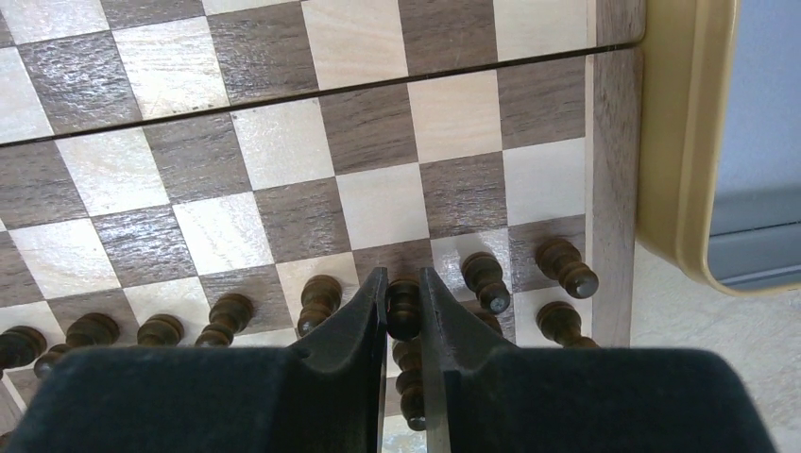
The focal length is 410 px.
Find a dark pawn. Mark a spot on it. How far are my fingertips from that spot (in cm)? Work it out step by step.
Where the fingertips would meet: pixel (403, 275), depth: about 15.0 cm
Dark pawn: pixel (557, 257), depth: about 15.4 cm
Forward = object depth - fingertip depth = 15.4 - 15.0 = 0.4 cm
Right of the fingertips: about 5.8 cm
Down from the fingertips: about -0.6 cm
Distance = sqrt(forward^2 + right^2 + down^2) = sqrt(0.4^2 + 5.8^2 + (-0.6)^2) = 5.8 cm
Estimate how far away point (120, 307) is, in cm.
16.2
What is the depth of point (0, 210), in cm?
14.7
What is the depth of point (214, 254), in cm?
15.7
